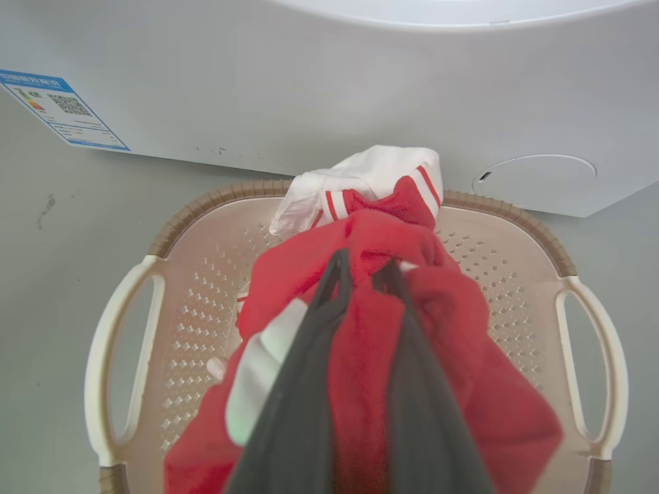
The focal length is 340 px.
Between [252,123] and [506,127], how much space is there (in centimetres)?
21.8

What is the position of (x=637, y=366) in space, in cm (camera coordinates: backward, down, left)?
(-34.9, 14.1, -35.6)

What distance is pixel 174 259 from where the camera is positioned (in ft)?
0.80

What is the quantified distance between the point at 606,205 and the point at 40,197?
0.65 meters

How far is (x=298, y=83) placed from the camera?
250 millimetres

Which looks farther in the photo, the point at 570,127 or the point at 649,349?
the point at 649,349

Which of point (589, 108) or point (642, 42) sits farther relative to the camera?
point (589, 108)

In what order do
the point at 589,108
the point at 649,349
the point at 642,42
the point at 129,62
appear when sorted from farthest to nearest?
1. the point at 649,349
2. the point at 129,62
3. the point at 589,108
4. the point at 642,42

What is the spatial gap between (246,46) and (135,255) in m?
0.27

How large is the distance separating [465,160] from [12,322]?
1.592ft

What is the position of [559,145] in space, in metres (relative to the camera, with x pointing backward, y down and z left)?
(-0.264, -0.086, -0.196)

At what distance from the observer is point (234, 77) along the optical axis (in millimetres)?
257

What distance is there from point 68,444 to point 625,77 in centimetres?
54.5

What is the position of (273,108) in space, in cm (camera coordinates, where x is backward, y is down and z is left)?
(-28.3, -11.5, 4.6)

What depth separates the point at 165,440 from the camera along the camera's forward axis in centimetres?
23.4

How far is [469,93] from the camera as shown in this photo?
0.753ft

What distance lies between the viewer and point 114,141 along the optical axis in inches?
15.03

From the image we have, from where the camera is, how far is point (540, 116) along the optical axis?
0.24m

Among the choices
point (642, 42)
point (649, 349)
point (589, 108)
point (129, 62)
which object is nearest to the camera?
point (642, 42)

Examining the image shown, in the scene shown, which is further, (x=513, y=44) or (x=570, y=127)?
(x=570, y=127)

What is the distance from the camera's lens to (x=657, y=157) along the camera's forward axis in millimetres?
254

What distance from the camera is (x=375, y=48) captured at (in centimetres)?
20.9

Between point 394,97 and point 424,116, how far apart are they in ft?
0.10
